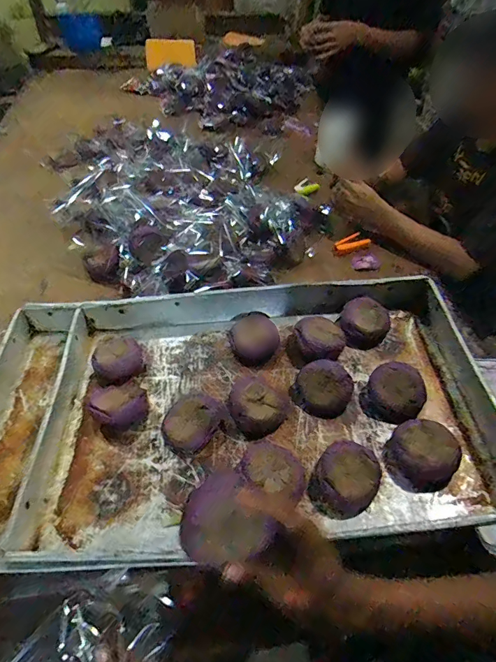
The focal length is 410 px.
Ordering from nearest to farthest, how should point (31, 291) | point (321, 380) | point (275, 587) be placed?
point (275, 587), point (321, 380), point (31, 291)

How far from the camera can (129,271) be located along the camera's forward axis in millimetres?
885

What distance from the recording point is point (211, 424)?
1.905ft

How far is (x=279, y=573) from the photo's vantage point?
31.7 centimetres

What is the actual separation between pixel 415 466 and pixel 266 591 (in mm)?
299

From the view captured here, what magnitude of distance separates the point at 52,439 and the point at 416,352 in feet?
1.893

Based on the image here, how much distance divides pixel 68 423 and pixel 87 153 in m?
0.871

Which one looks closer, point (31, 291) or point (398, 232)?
point (31, 291)

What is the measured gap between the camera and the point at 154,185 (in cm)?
101.3

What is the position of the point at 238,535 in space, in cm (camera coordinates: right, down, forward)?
(-0.7, 16.1, 31.8)

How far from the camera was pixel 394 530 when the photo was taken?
43.8 cm

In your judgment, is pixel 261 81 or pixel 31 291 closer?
pixel 31 291

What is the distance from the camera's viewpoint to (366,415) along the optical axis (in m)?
0.605

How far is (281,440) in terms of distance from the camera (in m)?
0.578

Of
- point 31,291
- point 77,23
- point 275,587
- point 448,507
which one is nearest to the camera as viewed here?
point 275,587

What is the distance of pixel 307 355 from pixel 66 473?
0.398 meters

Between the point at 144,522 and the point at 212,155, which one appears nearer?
the point at 144,522

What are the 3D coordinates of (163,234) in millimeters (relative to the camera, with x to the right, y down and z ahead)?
(-179, -205, 870)

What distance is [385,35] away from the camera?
1196 mm

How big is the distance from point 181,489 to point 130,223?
1.936 ft

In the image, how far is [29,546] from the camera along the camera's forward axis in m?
0.503

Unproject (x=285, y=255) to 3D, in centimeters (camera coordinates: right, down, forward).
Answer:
(8.8, -17.9, 96.2)

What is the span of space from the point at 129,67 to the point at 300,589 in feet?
6.456
